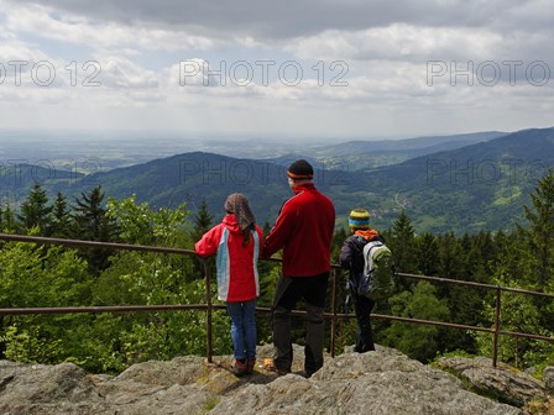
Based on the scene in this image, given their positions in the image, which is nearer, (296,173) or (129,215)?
(296,173)

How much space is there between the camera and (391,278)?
5.68 metres

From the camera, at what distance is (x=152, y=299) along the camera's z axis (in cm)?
2085

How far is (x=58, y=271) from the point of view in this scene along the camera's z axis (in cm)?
2195

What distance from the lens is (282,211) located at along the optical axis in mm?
5242

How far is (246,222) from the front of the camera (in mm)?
5105

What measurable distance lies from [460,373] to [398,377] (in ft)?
10.8

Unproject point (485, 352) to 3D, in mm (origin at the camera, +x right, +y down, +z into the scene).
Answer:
(15796, 11024, 32448)

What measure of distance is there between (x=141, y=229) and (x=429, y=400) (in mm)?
23946

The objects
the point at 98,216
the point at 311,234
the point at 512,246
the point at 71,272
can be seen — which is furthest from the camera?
the point at 98,216

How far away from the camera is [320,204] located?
5.26 metres

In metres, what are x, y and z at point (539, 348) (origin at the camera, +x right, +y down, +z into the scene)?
(18.82, 10.16, 30.46)

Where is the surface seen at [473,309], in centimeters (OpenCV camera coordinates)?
(2069, 1078, 4523)

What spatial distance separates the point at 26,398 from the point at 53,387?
27 centimetres

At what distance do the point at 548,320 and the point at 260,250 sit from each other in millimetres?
35168

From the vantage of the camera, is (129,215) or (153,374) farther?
(129,215)

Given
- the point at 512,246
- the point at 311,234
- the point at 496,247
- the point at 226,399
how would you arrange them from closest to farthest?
1. the point at 226,399
2. the point at 311,234
3. the point at 512,246
4. the point at 496,247

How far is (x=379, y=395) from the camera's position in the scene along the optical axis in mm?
3478

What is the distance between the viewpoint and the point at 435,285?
177 ft

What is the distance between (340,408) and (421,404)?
0.64 meters

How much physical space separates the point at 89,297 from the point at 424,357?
33.9 metres

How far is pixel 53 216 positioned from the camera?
47.3 meters

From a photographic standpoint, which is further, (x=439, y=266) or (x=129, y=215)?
(x=439, y=266)
